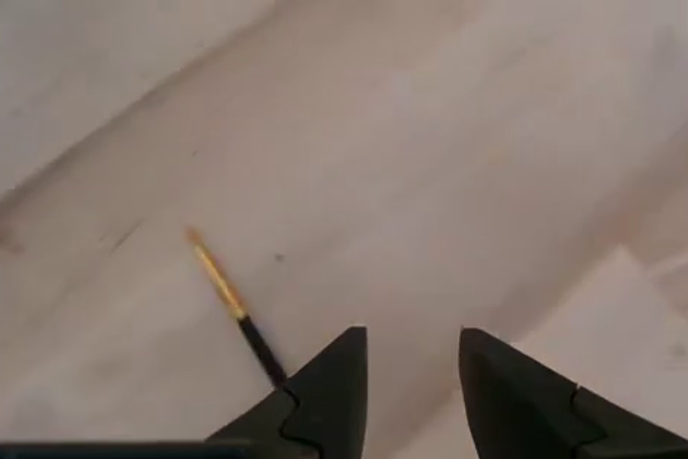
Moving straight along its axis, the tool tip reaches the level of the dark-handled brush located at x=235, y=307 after 0.04 m.
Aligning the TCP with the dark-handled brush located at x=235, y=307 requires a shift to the left.
